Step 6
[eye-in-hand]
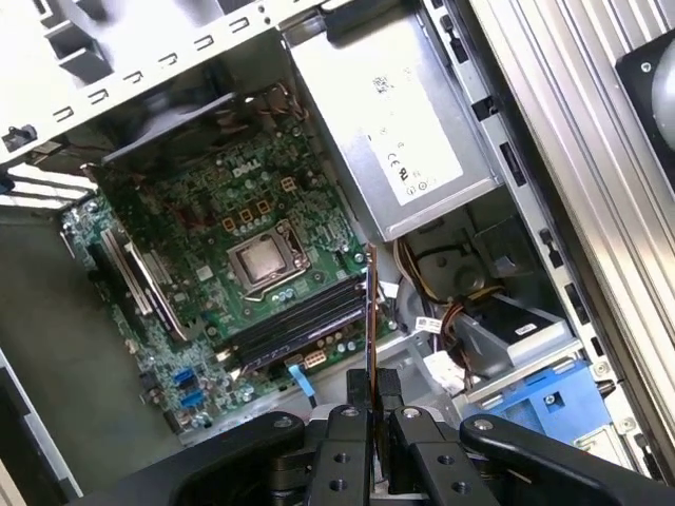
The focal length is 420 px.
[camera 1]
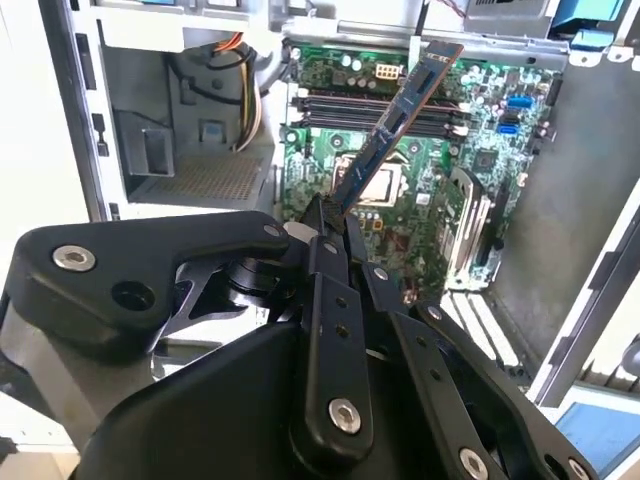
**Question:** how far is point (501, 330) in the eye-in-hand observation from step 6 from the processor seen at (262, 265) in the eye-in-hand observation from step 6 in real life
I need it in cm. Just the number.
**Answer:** 21.7

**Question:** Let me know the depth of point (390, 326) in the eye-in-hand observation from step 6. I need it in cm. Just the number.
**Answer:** 40.2

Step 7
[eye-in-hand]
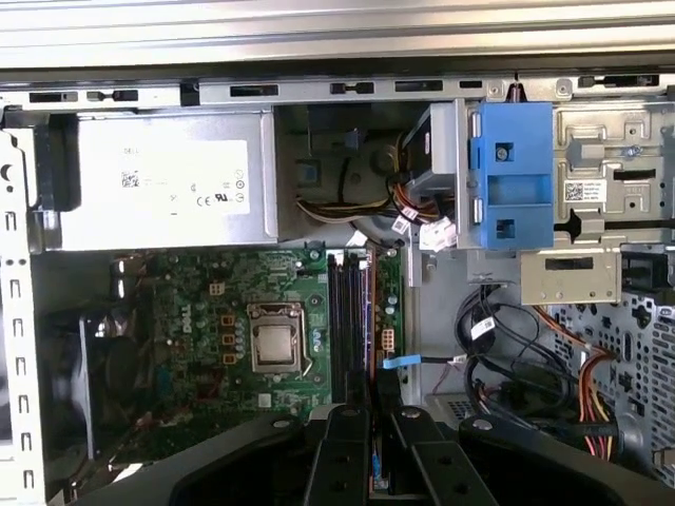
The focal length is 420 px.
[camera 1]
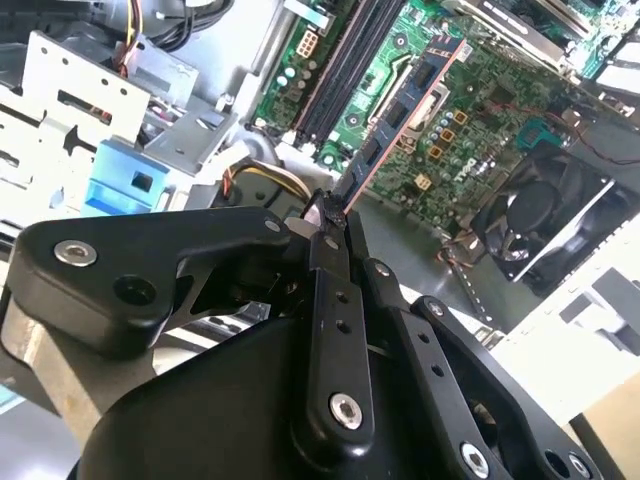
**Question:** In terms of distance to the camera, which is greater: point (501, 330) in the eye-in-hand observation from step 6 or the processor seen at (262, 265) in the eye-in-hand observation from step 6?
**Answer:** processor seen at (262, 265) in the eye-in-hand observation from step 6

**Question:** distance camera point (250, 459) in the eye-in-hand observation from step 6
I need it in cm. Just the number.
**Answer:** 9.7

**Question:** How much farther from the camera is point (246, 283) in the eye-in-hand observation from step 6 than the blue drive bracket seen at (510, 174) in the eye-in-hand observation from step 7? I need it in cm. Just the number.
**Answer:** 16.0

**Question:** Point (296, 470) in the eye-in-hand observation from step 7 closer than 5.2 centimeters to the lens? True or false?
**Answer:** False

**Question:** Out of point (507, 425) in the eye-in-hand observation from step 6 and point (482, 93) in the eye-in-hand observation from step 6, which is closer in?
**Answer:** point (507, 425) in the eye-in-hand observation from step 6

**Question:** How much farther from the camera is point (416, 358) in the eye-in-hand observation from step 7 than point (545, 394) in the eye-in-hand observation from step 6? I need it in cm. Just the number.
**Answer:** 13.4

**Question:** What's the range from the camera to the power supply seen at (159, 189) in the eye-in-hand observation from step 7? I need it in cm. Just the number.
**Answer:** 24.4

